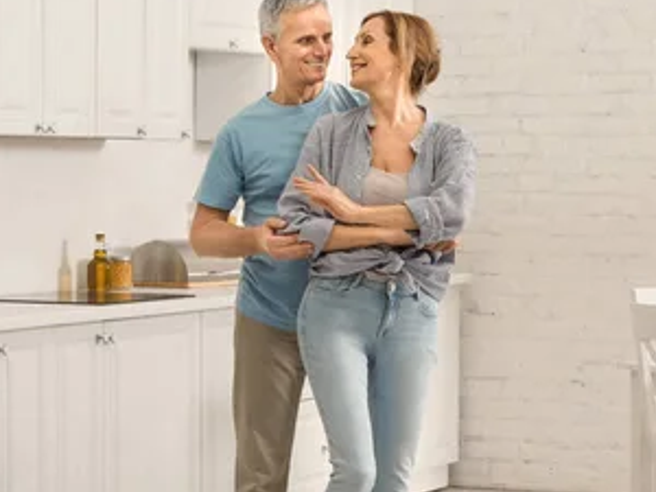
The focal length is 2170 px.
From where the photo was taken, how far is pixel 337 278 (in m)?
4.81

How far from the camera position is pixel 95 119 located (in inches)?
265

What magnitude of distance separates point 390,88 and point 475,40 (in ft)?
11.7

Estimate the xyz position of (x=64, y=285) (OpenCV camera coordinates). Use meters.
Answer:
(-0.85, 0.13, 7.06)

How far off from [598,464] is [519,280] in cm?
76

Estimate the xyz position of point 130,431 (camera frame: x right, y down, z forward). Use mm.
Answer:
(-581, 546, 6378)

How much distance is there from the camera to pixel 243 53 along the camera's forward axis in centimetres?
745

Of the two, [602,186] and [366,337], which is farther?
[602,186]

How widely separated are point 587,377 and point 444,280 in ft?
11.1

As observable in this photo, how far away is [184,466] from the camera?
6648mm

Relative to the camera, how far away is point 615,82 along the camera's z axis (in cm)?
809

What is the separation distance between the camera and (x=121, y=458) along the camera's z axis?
634cm

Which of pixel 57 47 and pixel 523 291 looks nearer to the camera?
pixel 57 47

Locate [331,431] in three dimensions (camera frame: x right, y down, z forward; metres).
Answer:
(0.01, 0.41, 4.84)

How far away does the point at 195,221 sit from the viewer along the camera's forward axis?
201 inches

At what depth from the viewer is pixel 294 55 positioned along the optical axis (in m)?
5.06

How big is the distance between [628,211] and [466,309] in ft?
2.55

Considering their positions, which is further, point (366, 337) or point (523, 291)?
point (523, 291)

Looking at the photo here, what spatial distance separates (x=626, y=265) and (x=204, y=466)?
6.89 feet

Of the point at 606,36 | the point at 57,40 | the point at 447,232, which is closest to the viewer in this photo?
the point at 447,232

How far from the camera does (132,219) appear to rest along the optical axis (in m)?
7.40

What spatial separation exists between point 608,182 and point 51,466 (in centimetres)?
288

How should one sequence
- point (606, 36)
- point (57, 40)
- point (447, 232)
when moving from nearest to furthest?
point (447, 232) < point (57, 40) < point (606, 36)
